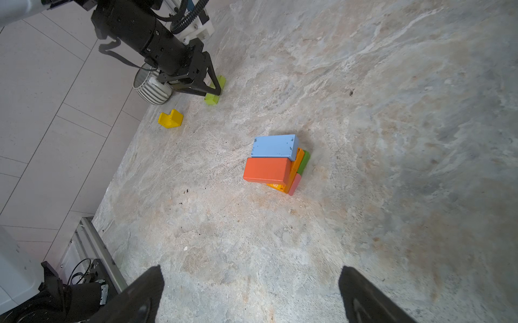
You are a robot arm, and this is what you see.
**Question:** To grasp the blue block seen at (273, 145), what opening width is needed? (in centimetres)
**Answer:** 2.9 cm

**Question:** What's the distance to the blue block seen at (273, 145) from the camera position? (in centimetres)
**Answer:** 24.0 cm

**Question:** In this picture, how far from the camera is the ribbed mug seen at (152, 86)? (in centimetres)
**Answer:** 47.9 cm

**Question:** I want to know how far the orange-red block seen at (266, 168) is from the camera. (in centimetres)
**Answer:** 23.4 cm

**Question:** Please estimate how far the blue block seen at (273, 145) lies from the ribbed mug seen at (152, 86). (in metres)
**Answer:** 0.414 m

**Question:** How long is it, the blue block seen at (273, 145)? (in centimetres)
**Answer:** 6.2 cm

